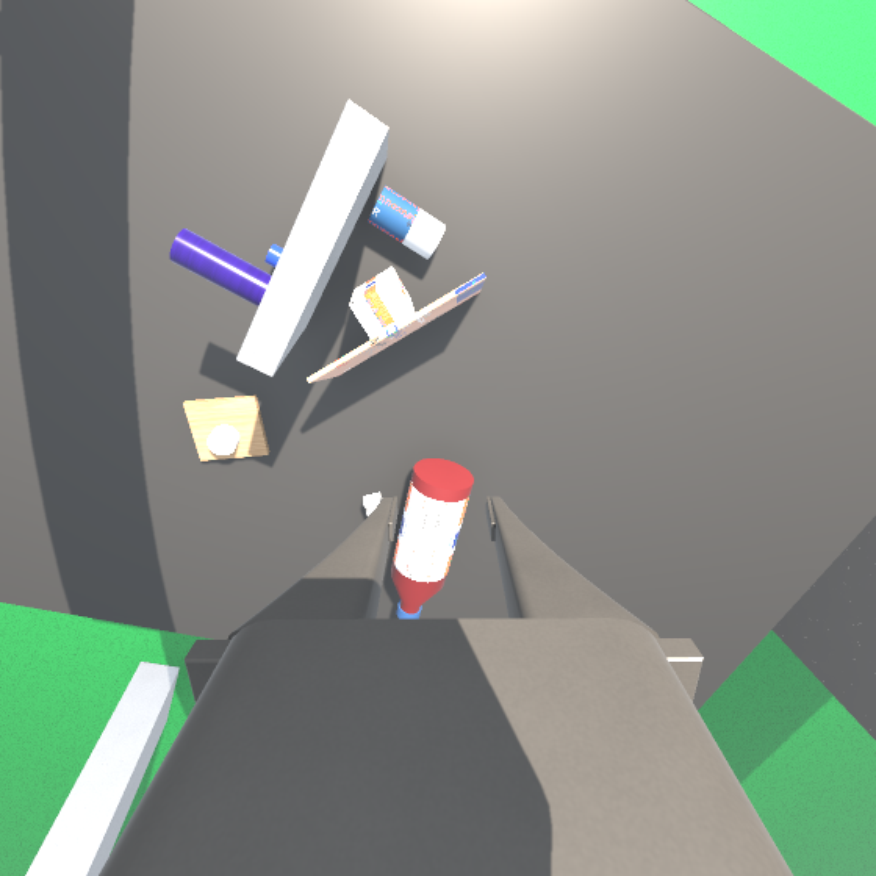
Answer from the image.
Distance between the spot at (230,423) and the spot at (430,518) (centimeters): 23.1
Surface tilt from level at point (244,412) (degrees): 0
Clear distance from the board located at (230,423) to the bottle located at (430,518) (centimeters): 15.7
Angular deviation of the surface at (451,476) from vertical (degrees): 0
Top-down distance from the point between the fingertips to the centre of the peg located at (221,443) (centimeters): 22.4
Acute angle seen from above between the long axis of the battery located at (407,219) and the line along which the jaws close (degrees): 31
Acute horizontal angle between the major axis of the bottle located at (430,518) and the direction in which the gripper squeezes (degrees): 77
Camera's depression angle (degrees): 63
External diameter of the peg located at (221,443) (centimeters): 2.8
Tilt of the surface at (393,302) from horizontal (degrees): 0
